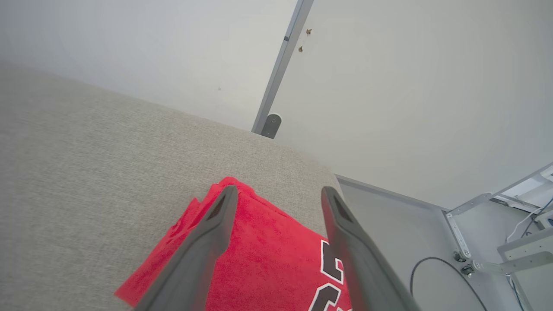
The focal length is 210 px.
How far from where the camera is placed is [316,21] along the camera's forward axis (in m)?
0.480

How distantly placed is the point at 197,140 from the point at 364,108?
20.13 inches

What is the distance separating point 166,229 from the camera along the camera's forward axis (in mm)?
227

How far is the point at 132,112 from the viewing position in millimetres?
322

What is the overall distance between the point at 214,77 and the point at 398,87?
485 mm

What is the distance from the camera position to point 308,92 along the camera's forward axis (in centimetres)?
60.3

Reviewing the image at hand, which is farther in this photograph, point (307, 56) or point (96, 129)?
point (307, 56)

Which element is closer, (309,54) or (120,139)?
(120,139)

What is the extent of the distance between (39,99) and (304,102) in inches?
21.26

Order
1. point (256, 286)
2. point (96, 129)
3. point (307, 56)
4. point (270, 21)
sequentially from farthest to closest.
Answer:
point (307, 56) → point (270, 21) → point (96, 129) → point (256, 286)

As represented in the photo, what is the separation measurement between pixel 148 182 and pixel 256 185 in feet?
0.455

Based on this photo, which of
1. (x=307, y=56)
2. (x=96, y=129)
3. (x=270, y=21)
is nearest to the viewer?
(x=96, y=129)

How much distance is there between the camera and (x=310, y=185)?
0.368 metres

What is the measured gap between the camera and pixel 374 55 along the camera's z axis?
0.535 meters

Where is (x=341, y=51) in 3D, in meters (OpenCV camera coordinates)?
(0.164, -0.258, 0.530)

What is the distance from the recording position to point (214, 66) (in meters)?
0.470

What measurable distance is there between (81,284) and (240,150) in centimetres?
24.0

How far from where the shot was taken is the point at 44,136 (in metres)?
0.240

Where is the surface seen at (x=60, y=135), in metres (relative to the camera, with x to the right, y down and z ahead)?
(-0.259, -0.024, 0.249)

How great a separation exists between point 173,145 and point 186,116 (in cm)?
7.6

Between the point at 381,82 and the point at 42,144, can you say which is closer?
the point at 42,144

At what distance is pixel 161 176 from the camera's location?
0.265m

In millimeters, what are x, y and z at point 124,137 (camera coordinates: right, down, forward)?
(-202, -24, 283)
